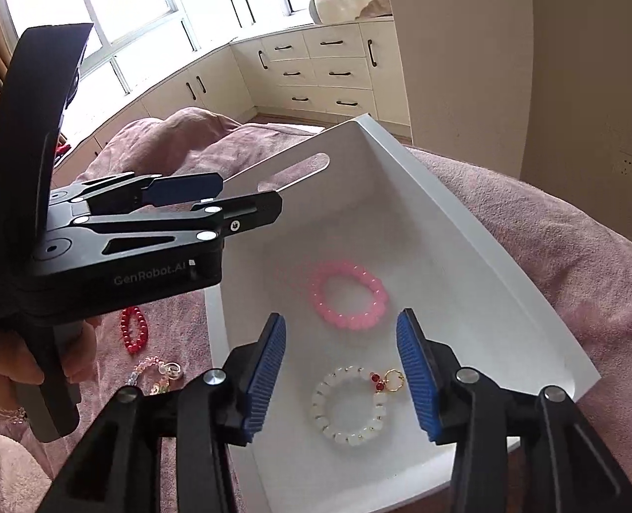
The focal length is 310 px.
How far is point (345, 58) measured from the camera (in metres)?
1.190

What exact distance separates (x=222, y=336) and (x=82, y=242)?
11.1 cm

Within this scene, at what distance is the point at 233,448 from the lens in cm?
13.3

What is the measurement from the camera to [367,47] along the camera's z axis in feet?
3.481

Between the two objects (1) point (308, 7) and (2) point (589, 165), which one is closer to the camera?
(2) point (589, 165)

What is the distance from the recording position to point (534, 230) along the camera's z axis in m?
0.237

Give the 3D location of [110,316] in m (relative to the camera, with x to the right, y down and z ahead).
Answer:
(-0.318, 0.095, 0.385)

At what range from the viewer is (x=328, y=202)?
0.333m

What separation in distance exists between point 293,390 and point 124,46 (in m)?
2.544

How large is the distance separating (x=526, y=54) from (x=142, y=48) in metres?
2.486

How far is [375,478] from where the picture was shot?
0.177 meters

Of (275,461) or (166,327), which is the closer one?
(275,461)

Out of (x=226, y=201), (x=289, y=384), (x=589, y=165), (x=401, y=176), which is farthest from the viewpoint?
(x=589, y=165)

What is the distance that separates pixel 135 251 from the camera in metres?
0.087

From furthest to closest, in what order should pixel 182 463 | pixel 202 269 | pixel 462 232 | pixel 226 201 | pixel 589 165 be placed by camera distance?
pixel 589 165, pixel 462 232, pixel 226 201, pixel 202 269, pixel 182 463

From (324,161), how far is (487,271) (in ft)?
1.014

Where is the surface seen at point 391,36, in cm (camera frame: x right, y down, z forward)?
(28.3, -86.7, 94.3)

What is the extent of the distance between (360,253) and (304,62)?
1.472 metres

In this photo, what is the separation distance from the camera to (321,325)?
268 mm

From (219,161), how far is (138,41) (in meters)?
2.188

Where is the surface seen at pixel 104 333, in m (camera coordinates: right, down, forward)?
(-0.321, 0.119, 0.365)

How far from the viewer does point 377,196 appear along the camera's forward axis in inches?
12.72

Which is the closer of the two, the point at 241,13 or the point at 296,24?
the point at 296,24
